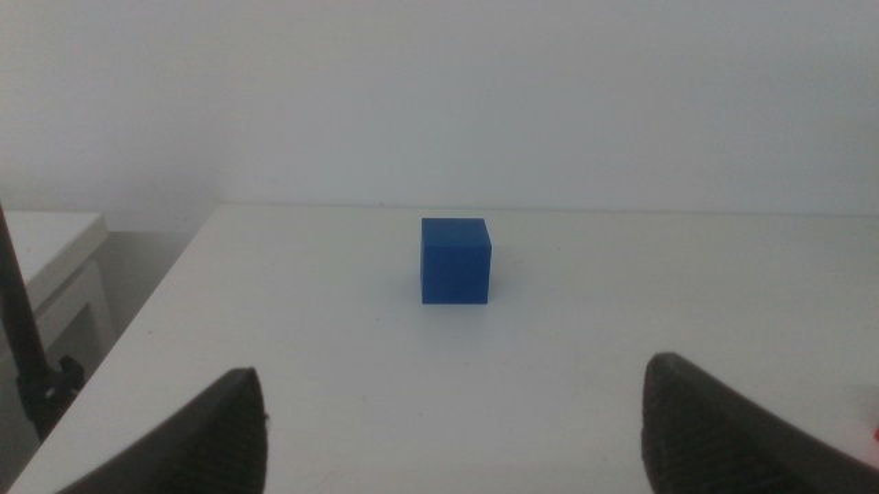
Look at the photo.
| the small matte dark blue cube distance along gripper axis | 33.5 centimeters |
